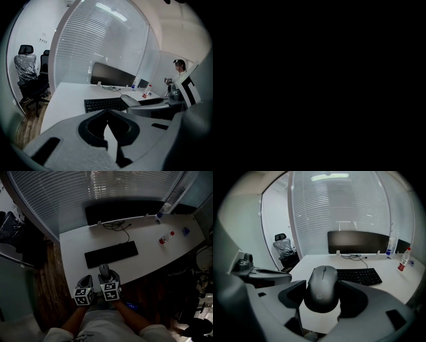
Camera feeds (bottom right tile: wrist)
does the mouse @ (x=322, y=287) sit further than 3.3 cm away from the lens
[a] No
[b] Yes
b
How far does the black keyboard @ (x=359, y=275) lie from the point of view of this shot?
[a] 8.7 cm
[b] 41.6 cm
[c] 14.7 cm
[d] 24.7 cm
d
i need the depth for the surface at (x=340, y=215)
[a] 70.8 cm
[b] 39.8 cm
b
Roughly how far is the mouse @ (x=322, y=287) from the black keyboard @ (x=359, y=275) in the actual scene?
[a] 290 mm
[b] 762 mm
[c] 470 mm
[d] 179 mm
a
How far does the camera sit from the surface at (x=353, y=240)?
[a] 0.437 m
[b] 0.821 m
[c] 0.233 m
a
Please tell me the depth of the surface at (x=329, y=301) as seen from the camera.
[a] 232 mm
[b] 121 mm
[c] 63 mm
c
